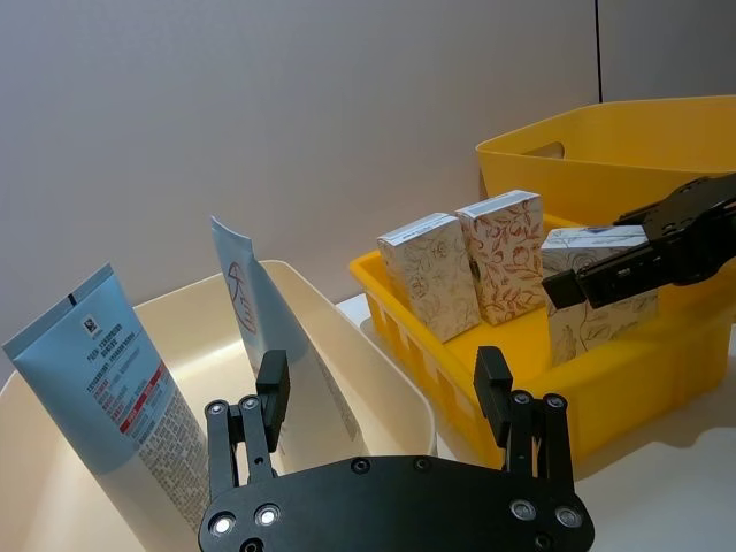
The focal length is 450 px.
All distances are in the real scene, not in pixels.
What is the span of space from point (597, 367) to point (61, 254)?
1.428 feet

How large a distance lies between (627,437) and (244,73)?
0.415 meters

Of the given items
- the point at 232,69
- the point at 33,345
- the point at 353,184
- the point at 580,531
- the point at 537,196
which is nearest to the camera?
the point at 580,531

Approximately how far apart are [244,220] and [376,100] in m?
0.182

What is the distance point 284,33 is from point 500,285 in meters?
0.300

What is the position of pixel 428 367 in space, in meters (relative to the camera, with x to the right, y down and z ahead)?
(0.041, 0.060, 0.305)

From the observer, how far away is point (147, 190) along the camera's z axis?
415mm

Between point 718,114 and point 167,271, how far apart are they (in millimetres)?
567

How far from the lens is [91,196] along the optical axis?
40.0 cm

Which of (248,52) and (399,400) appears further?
(248,52)

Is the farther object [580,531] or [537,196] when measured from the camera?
[537,196]

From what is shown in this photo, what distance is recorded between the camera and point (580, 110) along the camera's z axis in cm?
55.4

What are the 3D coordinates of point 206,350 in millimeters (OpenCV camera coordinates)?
(-166, 75, 467)

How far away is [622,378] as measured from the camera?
234mm

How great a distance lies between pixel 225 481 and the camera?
0.133m

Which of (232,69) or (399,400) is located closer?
(399,400)

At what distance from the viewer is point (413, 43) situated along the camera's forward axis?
45.9 centimetres

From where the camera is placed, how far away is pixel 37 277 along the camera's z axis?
0.403m

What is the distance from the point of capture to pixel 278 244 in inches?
18.71

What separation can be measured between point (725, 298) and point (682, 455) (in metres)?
0.089

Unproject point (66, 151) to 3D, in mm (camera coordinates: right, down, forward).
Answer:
(-257, -108, 383)

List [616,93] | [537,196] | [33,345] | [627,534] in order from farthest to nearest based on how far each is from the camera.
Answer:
[616,93] > [537,196] > [627,534] > [33,345]

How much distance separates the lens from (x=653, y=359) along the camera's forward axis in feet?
0.747
